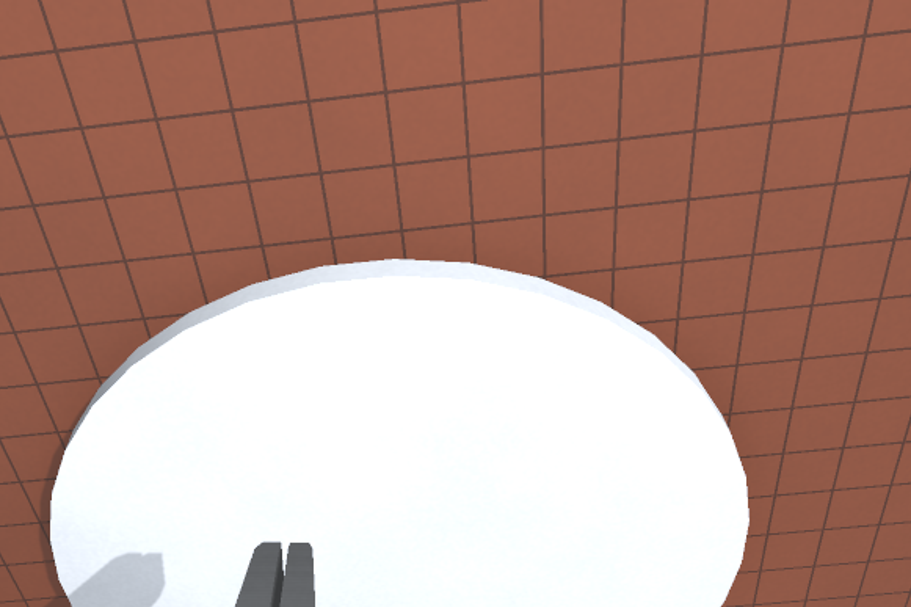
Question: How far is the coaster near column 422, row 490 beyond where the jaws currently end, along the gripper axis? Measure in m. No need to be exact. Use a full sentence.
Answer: Ignoring sideways offset, the coaster near column 422, row 490 is ahead of the fingertips along the gripper's axis by 0.03 m.

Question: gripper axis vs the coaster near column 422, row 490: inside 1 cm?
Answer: No.

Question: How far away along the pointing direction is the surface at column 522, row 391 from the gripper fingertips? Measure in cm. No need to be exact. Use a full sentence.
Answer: The forward distance from the fingertips along the approach axis to the surface at column 522, row 391 is 3 cm.

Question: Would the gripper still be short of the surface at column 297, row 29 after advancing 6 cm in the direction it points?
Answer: No.

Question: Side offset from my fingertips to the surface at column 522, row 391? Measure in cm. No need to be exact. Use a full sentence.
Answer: The left/right displacement of the surface at column 522, row 391 relative to the tool tip is 3 cm right.

